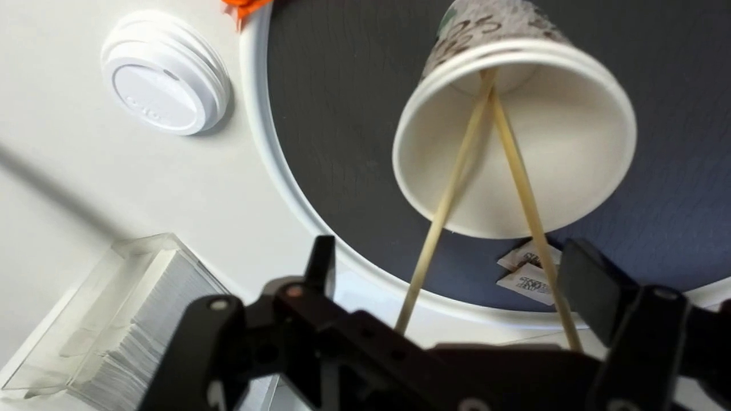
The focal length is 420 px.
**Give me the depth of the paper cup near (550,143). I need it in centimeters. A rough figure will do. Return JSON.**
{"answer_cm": 18}

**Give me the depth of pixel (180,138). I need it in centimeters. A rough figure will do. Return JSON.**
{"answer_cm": 37}

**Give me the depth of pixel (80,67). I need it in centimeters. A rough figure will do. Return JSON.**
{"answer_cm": 33}

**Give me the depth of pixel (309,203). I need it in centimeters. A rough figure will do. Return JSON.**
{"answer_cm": 37}

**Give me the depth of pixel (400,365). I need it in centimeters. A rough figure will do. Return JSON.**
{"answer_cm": 8}

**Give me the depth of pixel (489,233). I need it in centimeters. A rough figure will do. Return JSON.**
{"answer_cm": 18}

